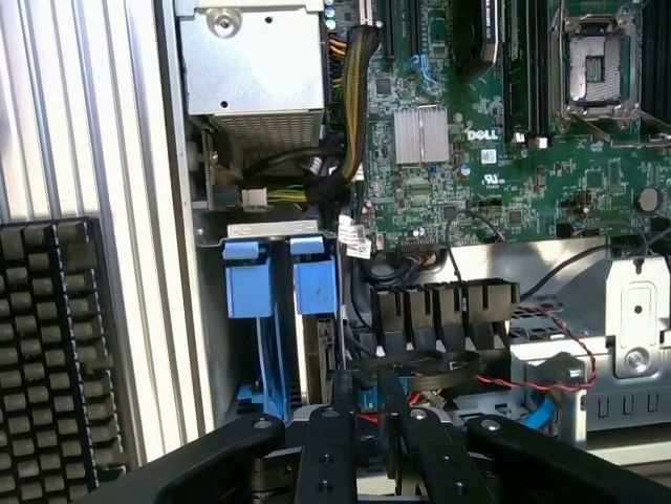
Please compare the spot at (144, 461) and the spot at (343, 408) and say which is nearer to the camera.
a: the spot at (343, 408)
b: the spot at (144, 461)

a

For this photo, is the spot at (540, 271) or the spot at (244, 252) closer to the camera?
a: the spot at (540, 271)
b: the spot at (244, 252)

b

How much distance separates the camera from the spot at (89, 59)?
a: 691 millimetres
b: 339 millimetres

b

What depth does the camera see the spot at (542, 313) at?
a: 163 millimetres
b: 344 millimetres

b

what depth is the spot at (414, 248) at
a: 208 millimetres
b: 351 millimetres
c: 123 millimetres

b

